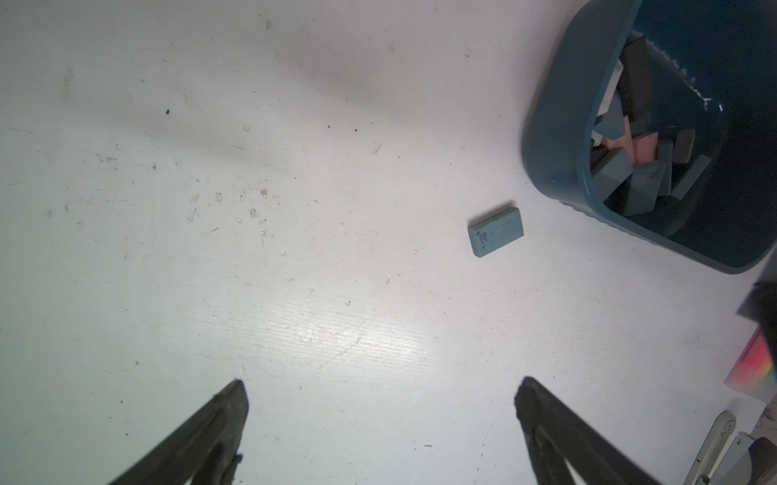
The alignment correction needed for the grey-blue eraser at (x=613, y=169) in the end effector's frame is 190 millimeters right and 35 millimeters up.
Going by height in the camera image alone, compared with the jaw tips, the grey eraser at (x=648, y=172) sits higher.
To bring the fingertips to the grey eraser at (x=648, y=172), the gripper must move 226 millimeters right, 31 millimeters up and 169 millimeters forward.
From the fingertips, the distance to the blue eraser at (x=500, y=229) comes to 171 millimeters.
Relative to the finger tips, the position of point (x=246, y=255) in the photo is higher.
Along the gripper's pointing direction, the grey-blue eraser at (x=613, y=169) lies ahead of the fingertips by 163 millimeters.
